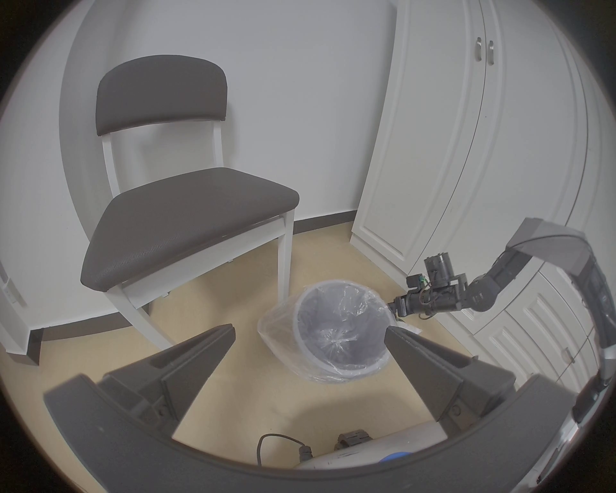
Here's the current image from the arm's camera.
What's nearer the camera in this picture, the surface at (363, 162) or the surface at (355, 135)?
the surface at (355, 135)
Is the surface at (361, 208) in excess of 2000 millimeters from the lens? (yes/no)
no
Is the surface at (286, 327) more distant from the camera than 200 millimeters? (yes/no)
yes
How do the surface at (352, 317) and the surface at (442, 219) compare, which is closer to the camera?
the surface at (352, 317)
